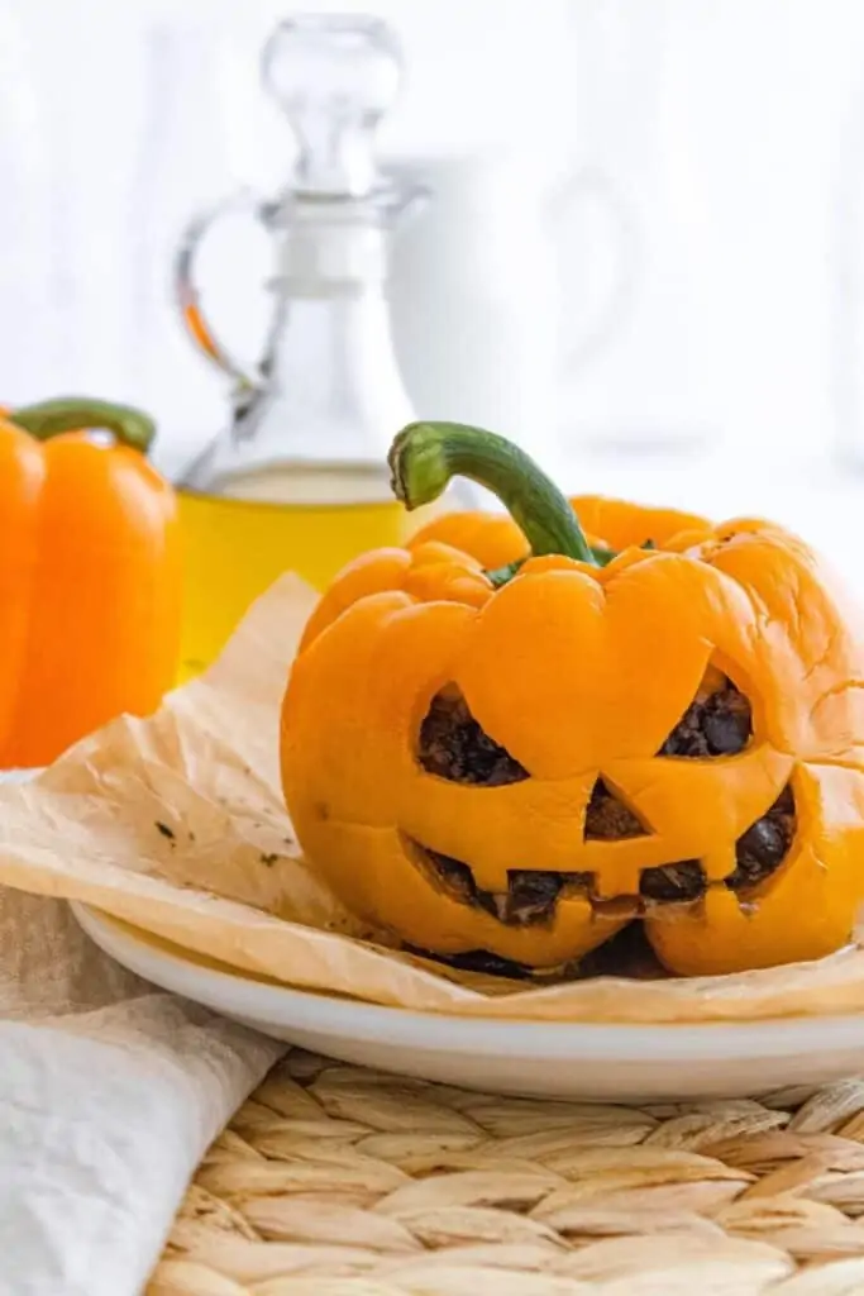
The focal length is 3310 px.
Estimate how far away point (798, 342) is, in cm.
157.0
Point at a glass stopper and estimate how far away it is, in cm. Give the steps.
Pixel: (333, 96)
Opposite edges: (329, 14), (338, 196)
Apparent span = √((338 - 329)² + (196 - 14)²) = 182 px
Real span ≈ 5.5 cm
Depth = focal length × real span / apparent span = 3310 × 5.5 / 182 = 100.0 cm
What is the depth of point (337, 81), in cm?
100.2
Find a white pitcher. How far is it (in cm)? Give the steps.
Pixel: (497, 287)
Opposite edges: (490, 425), (505, 148)
Apparent span = √((505 - 490)² + (425 - 148)²) = 277 px
Real span ≈ 9.8 cm
Depth = focal length × real span / apparent span = 3310 × 9.8 / 277 = 117.1 cm
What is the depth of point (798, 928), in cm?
72.5
